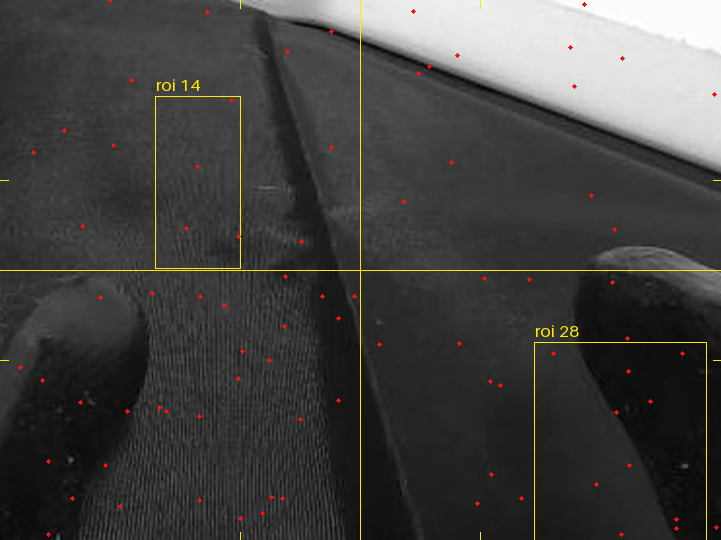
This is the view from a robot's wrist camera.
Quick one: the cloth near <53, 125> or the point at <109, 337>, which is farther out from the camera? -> Probably the cloth near <53, 125>.
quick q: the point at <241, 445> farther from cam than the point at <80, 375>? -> Yes.
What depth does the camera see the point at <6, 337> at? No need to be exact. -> Around 7cm.
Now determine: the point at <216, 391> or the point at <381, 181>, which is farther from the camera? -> The point at <381, 181> is further away.
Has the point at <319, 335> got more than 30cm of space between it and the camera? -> No.
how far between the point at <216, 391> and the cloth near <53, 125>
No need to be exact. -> My estimate is 10cm.
